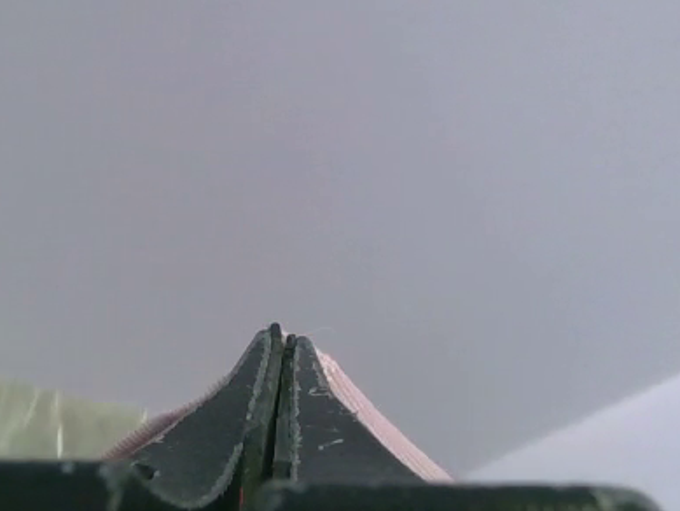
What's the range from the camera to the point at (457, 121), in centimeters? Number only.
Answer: 43.6
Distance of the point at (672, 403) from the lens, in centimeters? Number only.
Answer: 81.0
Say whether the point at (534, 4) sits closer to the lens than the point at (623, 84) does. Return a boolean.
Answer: true
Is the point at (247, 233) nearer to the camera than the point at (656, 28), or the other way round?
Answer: point at (656, 28)
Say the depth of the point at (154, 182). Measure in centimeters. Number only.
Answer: 43.6
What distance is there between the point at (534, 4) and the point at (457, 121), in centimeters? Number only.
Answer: 8.4
